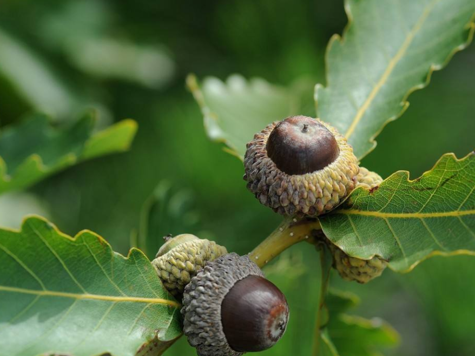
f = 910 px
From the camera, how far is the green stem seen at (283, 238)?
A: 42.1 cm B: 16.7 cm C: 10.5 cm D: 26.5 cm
B
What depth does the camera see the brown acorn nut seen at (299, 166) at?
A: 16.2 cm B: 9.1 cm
A
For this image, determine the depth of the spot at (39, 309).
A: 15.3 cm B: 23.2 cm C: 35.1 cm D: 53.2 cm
A
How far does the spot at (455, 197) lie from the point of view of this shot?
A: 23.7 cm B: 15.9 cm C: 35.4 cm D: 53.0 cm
B
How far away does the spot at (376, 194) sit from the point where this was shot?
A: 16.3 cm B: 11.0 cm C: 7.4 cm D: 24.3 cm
A
